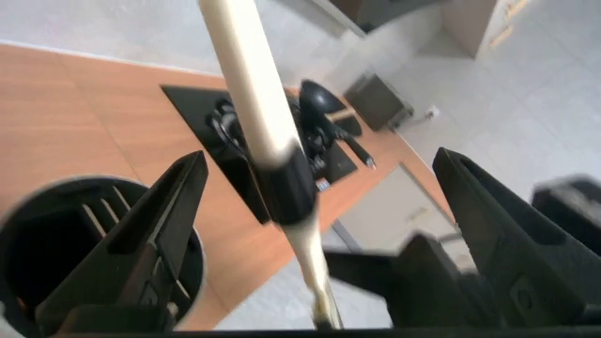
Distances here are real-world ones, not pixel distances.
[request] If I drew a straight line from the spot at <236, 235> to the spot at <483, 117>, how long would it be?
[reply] 170.3 cm
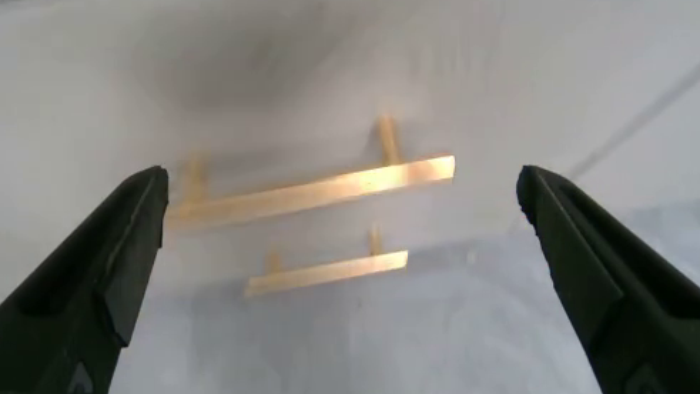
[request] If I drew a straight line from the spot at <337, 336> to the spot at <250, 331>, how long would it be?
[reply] 12.6 cm
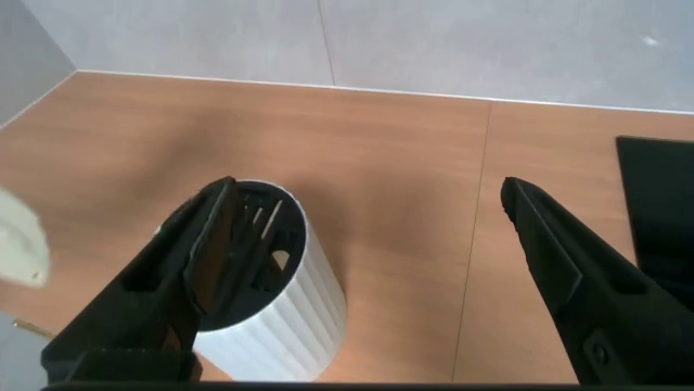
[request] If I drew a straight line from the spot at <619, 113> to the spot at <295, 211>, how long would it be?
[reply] 58.6 cm
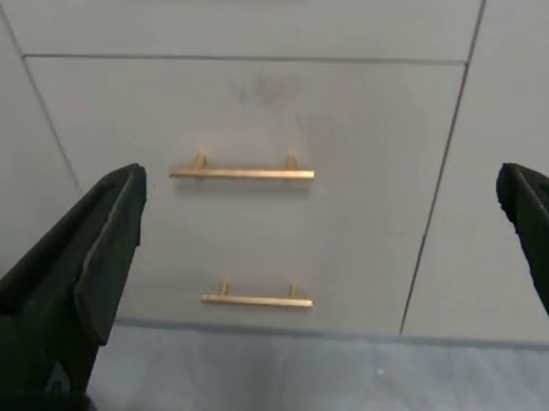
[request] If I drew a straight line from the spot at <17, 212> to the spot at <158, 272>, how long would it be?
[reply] 19.7 cm
